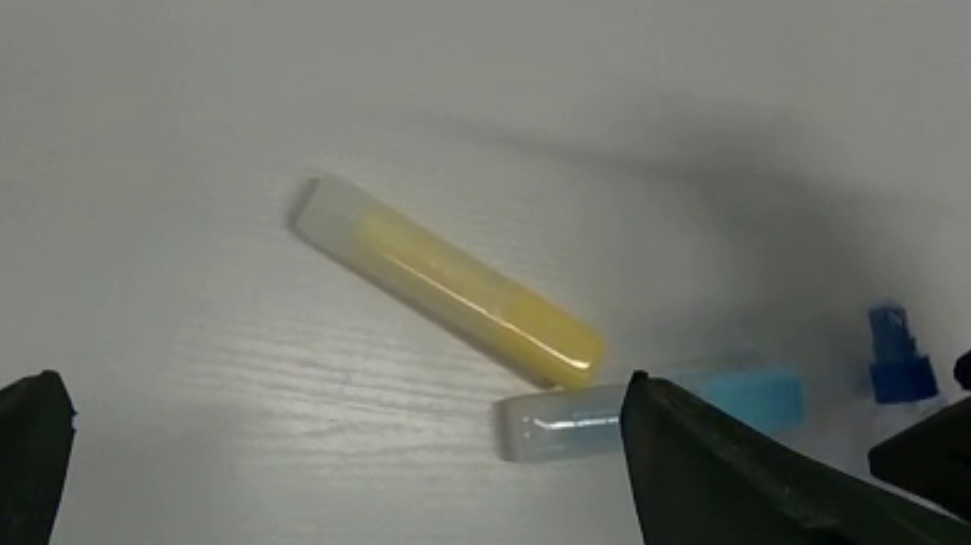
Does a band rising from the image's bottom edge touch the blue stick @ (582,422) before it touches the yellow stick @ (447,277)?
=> yes
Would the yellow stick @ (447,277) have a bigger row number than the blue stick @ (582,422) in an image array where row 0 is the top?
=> no
